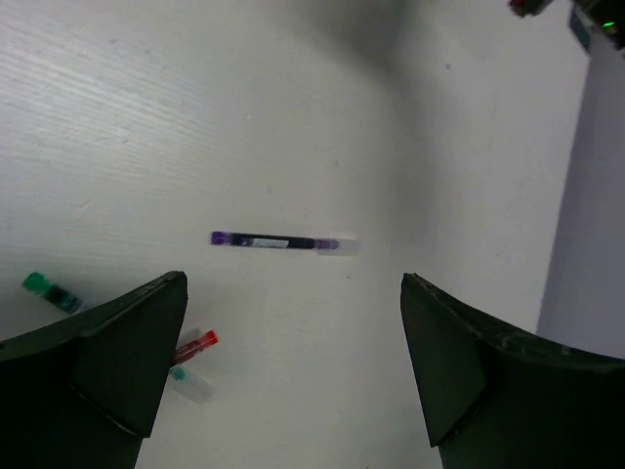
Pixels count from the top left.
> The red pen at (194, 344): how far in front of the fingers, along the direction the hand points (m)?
0.022 metres more.
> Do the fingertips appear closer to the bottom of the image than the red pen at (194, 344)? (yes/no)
No.
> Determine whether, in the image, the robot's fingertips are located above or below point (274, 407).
The robot's fingertips appear above point (274, 407) in the image.
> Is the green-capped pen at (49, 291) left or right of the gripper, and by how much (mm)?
133 millimetres to the left.
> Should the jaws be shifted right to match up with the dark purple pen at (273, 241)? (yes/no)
No
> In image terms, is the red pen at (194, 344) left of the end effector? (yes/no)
Yes
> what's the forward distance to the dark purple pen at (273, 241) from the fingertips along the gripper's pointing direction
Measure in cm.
Around 9.9 centimetres to go.
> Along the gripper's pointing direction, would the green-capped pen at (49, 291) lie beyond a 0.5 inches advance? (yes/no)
Yes
